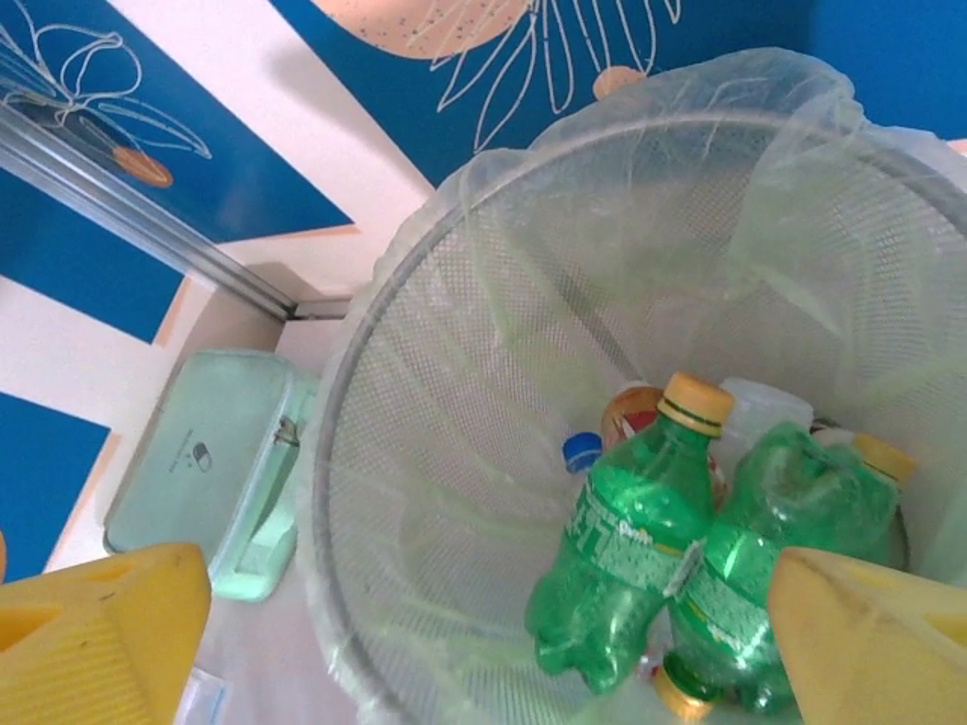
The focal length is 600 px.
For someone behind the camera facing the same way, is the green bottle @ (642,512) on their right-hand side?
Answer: yes
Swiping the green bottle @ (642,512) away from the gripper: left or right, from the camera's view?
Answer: right
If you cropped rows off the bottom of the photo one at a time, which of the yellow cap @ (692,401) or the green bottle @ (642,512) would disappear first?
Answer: the green bottle
